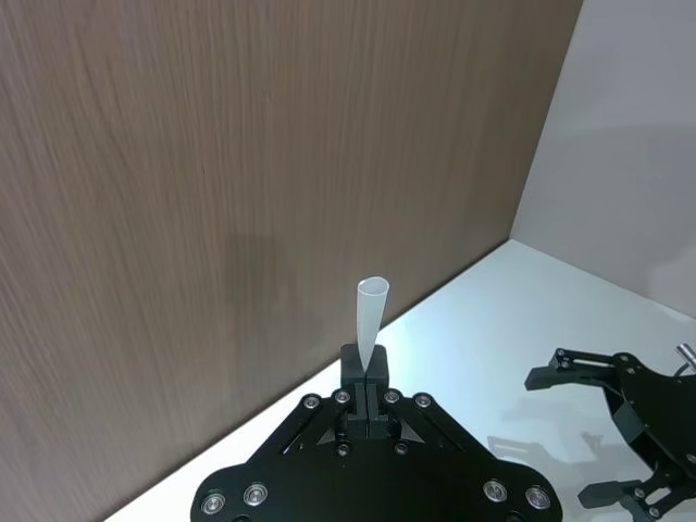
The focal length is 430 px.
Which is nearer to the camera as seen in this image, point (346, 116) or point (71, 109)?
point (71, 109)

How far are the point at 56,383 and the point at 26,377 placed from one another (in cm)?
1.9

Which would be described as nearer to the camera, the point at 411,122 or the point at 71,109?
the point at 71,109

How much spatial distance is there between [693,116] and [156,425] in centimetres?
72.9

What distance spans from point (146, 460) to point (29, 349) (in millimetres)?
173

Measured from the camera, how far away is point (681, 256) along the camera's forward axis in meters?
0.64

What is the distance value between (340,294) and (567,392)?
31.5 centimetres

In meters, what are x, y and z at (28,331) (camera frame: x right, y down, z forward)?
(-0.187, 0.040, 0.248)

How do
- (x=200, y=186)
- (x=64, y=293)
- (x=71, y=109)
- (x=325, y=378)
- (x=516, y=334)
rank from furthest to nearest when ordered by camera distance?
1. (x=516, y=334)
2. (x=325, y=378)
3. (x=200, y=186)
4. (x=64, y=293)
5. (x=71, y=109)

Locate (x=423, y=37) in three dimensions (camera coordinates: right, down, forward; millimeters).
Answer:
(69, -203, 382)

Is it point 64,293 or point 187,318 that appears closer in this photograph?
point 64,293

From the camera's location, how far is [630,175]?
643mm

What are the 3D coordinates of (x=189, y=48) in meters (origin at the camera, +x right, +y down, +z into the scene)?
(-0.089, -0.122, 0.241)

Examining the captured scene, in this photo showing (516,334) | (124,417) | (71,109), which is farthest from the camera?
(516,334)

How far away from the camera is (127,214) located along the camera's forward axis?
0.26m

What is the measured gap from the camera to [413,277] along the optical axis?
1.997ft

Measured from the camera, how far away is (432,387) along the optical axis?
52.1cm

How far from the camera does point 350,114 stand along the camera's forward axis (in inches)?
14.22

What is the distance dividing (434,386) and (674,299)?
0.45 m

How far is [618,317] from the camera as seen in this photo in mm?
669

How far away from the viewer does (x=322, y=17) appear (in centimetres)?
29.6

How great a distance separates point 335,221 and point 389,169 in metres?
0.08

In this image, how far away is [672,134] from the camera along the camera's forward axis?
0.58 m
